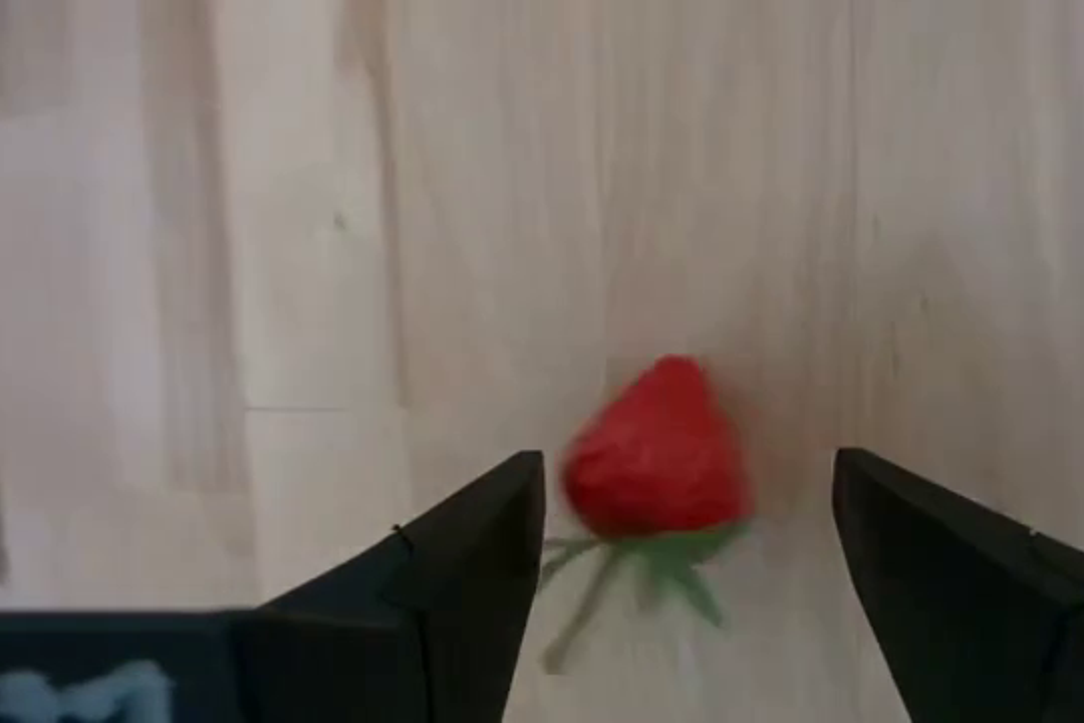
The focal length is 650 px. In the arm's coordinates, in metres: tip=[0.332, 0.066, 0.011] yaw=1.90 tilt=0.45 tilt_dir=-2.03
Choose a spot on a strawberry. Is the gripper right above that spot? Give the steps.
Strawberry: pixel (655, 452)
Spot straight below the gripper: (688, 477)
Error right in the image ≈ -0.006 m
Error up in the image ≈ 0.004 m
Image right, in the arm's axes = (cos(yaw), sin(yaw)) = (cos(1.90), sin(1.90)) = (-0.323, 0.946)
Image up, in the arm's axes = (-sin(yaw), cos(yaw)) = (-0.946, -0.323)
Move = error right · image right + error up · image up = -0.006 · (-0.323, 0.946) + 0.004 · (-0.946, -0.323) = (-0.002, -0.007) m
Goal = tip + move = (0.332, 0.066) + (-0.002, -0.007) = (0.330, 0.059) m
Length of the move = √((-0.002)² + (-0.007)²) = 0.007 m
Lined up (within 0.02 m)? 0.007 < 0.02, so yes
